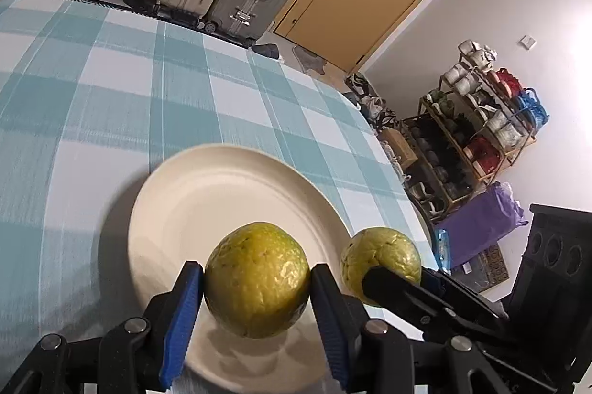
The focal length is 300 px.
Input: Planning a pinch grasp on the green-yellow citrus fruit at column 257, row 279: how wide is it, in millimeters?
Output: About 49mm, judging by the image.
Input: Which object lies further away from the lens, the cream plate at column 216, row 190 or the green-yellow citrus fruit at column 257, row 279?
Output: My answer is the cream plate.
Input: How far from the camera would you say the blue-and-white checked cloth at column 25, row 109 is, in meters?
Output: Looks like 0.223m.
